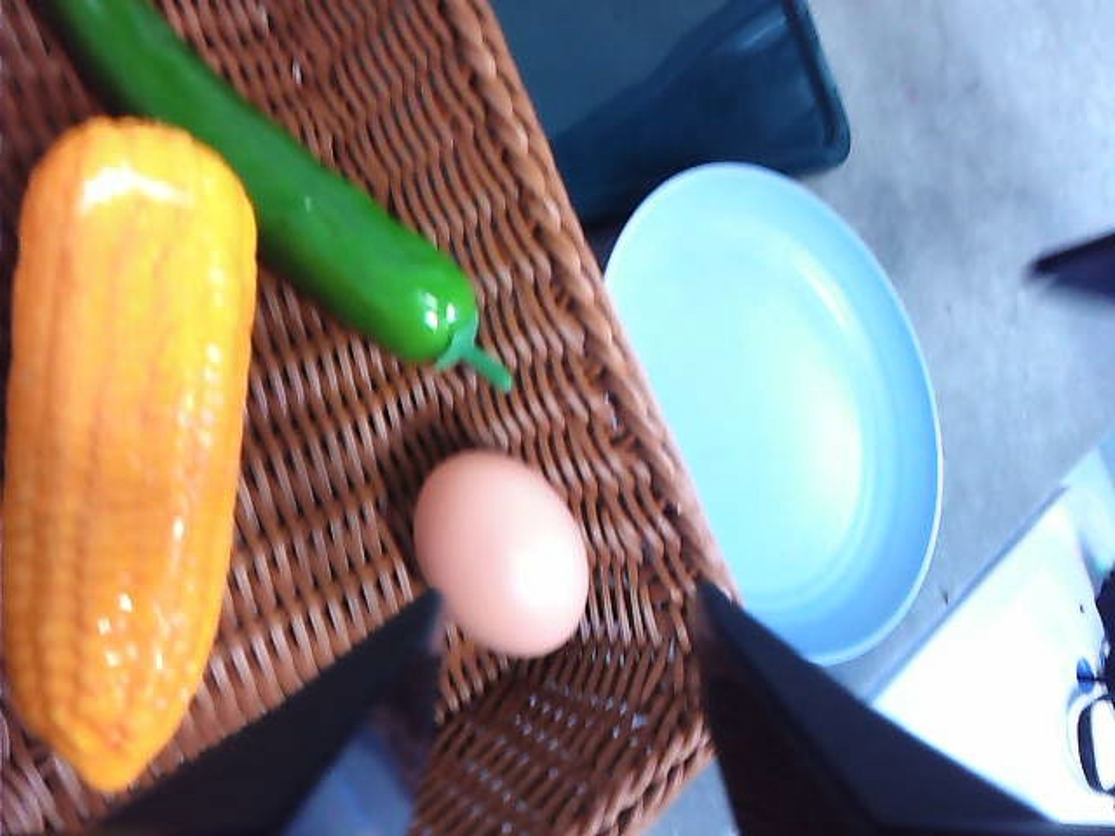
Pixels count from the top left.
dist the green pepper at (297, 218) to the corn cob at (124, 438)? Answer in cm. Number only.
7.7
For the egg at (502, 552), is its width over 10 centimeters? Reply YES or NO.
NO
